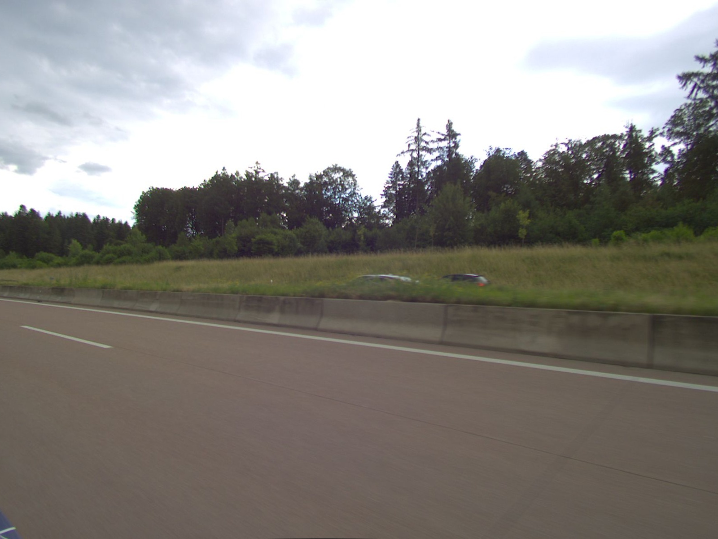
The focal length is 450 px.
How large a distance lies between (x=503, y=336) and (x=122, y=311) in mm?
15945

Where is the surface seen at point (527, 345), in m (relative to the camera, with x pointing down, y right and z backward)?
(1.33, 3.02, -8.35)

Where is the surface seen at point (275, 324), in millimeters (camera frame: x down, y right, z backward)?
(1491, -2345, -12433)

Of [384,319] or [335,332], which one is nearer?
[384,319]

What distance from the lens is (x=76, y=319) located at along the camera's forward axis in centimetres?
1491

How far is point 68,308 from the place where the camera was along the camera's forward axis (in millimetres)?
20129

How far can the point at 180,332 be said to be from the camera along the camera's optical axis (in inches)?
451

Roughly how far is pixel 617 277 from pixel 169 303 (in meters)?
26.2

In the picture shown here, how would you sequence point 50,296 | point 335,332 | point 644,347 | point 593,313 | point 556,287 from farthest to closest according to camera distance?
point 50,296 > point 335,332 > point 556,287 > point 593,313 > point 644,347

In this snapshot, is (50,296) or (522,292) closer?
(522,292)

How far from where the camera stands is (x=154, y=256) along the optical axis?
73.1 meters

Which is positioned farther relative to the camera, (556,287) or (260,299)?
(260,299)

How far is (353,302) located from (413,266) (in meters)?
29.9

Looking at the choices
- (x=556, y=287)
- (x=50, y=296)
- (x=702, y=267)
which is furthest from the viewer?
(x=702, y=267)

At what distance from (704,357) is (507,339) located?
9.14 feet

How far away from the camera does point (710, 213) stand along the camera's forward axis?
2087 inches

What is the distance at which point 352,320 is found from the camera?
10.9 meters

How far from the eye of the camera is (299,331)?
11.5 m

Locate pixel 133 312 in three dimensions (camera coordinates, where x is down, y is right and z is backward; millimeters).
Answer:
(1707, -9103, -17431)

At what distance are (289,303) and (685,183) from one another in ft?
306

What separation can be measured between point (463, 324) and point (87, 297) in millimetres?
19421

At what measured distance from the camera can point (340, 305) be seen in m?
11.2

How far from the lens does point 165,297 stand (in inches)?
651
